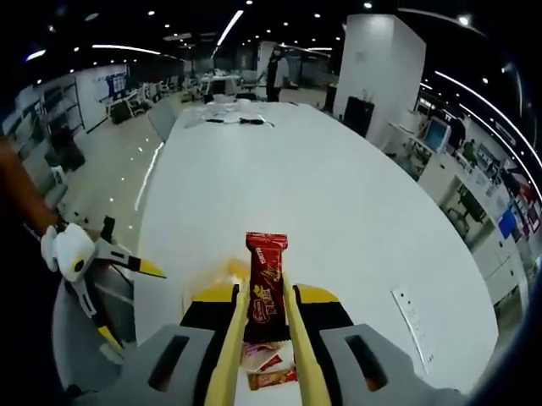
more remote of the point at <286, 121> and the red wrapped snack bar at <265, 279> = The point at <286, 121>.
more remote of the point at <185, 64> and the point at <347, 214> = The point at <185, 64>.
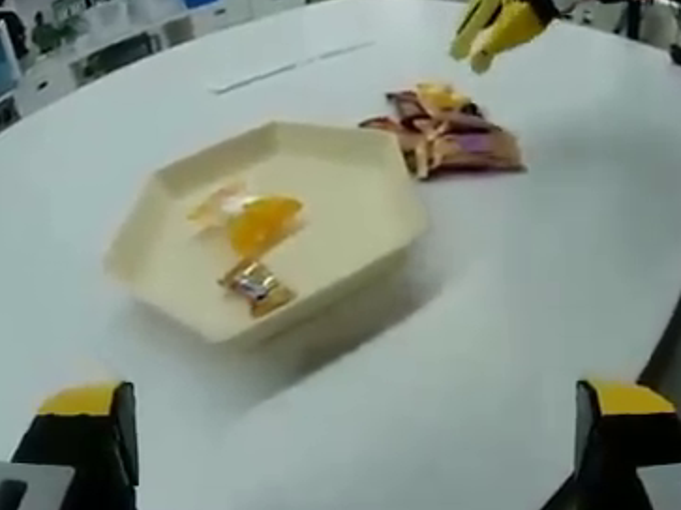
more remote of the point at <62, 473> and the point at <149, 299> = The point at <149, 299>.
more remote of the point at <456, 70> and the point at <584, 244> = The point at <456, 70>.
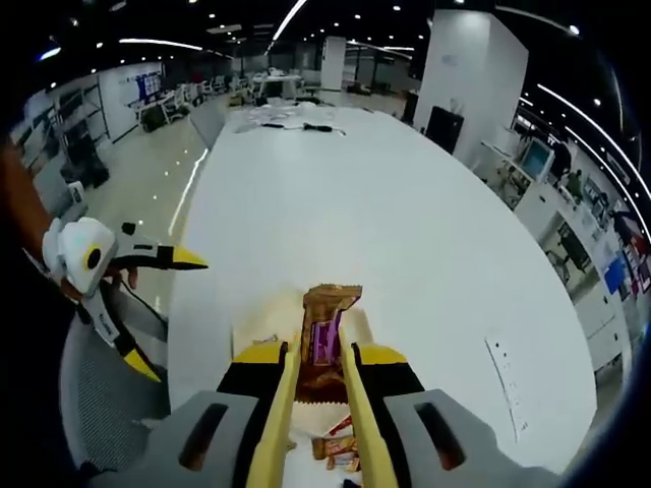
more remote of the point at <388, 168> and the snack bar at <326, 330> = The point at <388, 168>.
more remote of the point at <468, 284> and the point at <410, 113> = The point at <410, 113>.
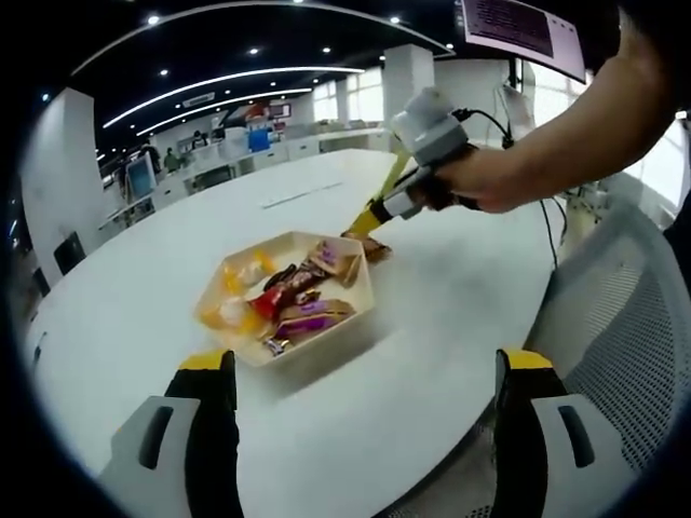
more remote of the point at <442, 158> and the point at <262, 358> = The point at <442, 158>.
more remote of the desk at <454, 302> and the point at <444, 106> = The desk at <454, 302>.
